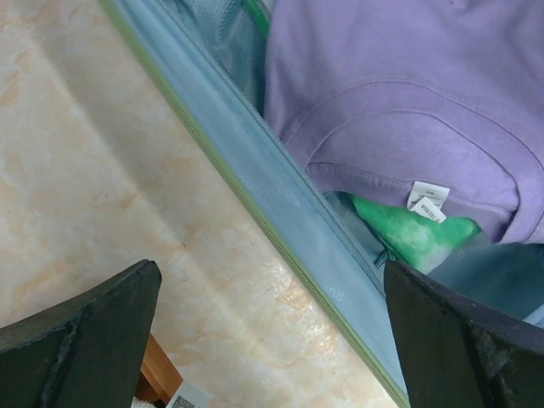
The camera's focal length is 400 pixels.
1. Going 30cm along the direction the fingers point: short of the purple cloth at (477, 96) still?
No
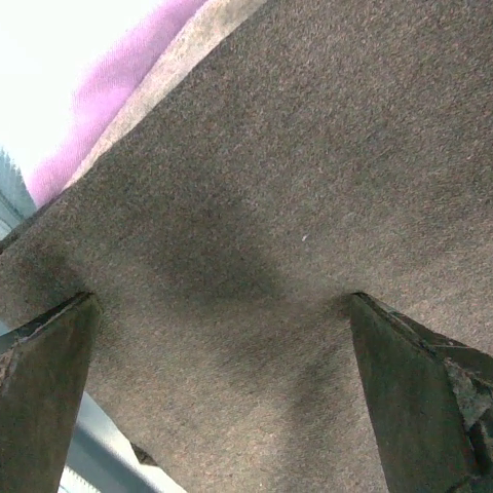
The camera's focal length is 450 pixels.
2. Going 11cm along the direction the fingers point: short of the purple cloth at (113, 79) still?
No
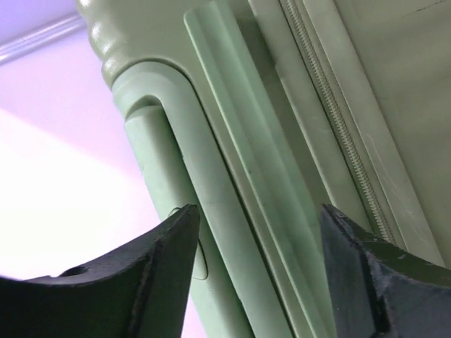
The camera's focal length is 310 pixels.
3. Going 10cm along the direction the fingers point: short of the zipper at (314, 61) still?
No
